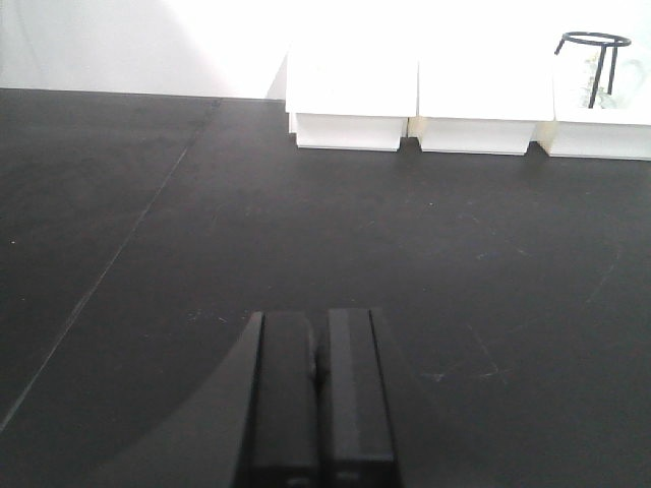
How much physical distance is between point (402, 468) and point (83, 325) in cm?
32.7

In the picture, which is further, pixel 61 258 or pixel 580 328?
pixel 61 258

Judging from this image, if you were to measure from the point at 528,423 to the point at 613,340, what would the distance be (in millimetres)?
111

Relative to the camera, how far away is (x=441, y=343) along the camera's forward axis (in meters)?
0.341

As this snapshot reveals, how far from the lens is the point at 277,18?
757mm

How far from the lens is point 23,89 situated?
0.808 m

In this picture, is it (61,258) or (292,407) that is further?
(61,258)

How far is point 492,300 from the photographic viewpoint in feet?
1.254

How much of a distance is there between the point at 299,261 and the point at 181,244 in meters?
0.104

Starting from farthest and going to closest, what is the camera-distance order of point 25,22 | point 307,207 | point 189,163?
point 25,22 → point 189,163 → point 307,207

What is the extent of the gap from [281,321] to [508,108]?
555 mm

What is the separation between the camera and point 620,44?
2.040 ft

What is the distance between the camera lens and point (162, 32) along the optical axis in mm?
772

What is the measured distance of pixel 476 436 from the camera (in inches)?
10.89

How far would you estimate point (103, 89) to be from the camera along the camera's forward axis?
82.0 cm

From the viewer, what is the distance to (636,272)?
0.424m

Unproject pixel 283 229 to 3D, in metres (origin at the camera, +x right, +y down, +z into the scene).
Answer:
(-0.029, 0.007, 0.459)

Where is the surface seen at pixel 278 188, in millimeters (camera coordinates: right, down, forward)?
(-39, -35, 531)

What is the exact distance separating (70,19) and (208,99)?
231 millimetres

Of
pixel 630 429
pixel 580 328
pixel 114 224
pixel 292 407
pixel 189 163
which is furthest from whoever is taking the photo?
pixel 189 163

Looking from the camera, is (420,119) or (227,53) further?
(227,53)

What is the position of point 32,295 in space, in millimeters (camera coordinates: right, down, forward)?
(-207, 54, 369)

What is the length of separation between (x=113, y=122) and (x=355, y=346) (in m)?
0.678
